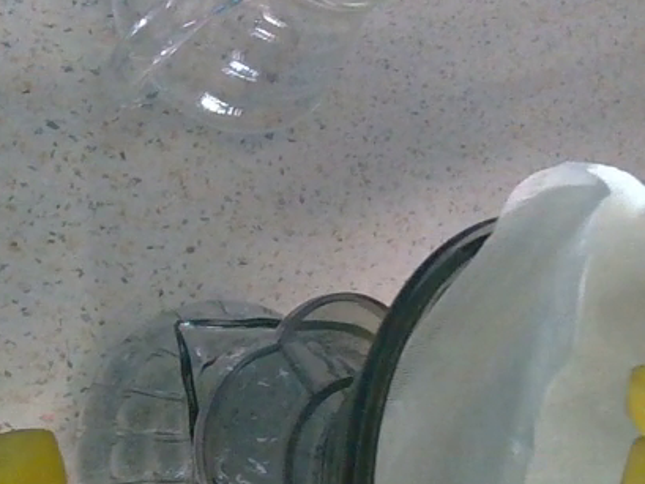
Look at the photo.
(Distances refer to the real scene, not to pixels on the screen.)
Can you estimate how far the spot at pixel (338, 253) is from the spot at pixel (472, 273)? About 198 mm
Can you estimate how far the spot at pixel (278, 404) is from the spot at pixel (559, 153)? About 322 mm
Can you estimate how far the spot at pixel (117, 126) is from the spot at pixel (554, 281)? About 208 mm
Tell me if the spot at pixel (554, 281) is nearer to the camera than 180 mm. Yep
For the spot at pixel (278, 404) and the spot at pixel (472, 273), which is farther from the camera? The spot at pixel (278, 404)
